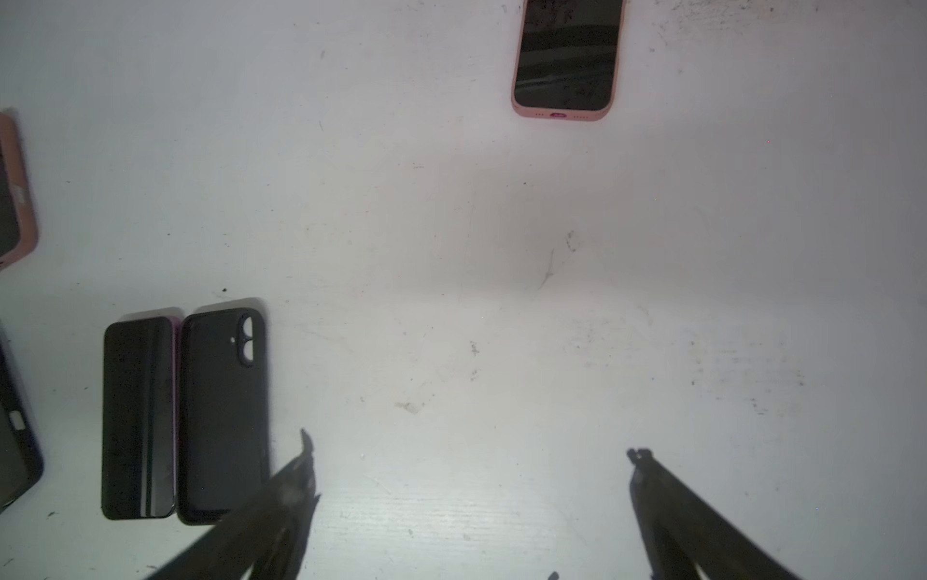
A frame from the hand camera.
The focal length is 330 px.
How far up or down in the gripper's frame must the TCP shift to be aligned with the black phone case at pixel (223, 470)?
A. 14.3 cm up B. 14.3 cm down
B

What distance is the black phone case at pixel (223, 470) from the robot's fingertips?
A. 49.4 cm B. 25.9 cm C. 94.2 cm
B

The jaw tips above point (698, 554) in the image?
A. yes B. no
A

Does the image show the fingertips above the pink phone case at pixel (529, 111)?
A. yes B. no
B

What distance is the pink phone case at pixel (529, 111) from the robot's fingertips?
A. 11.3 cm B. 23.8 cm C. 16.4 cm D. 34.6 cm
B

